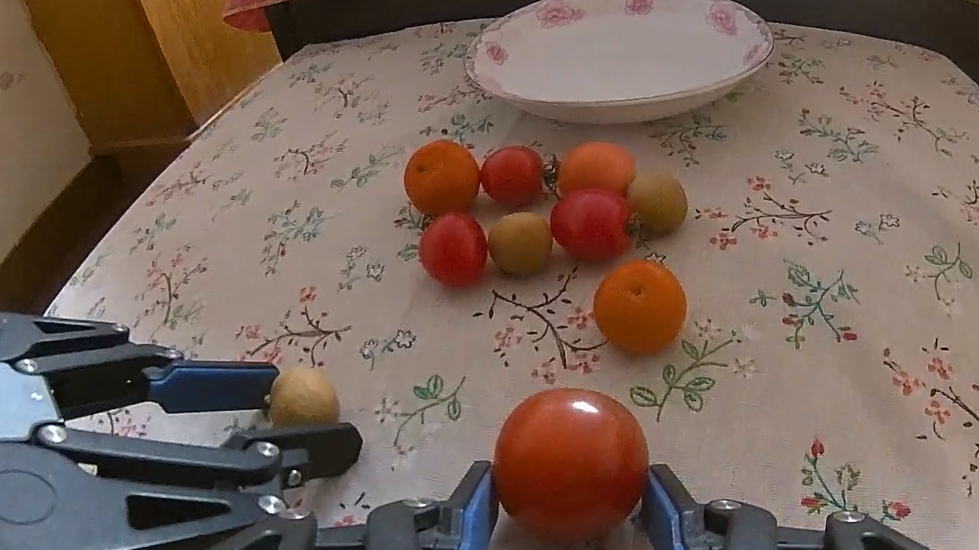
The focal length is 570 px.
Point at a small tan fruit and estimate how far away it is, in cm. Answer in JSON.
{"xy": [519, 240], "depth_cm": 22.1}
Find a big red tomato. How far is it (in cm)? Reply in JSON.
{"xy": [591, 220], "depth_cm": 21.6}
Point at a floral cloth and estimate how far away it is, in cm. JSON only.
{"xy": [888, 350], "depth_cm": 18.2}
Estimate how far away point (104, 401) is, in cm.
14.0
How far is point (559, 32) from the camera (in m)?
0.350
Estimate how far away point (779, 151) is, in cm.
26.2
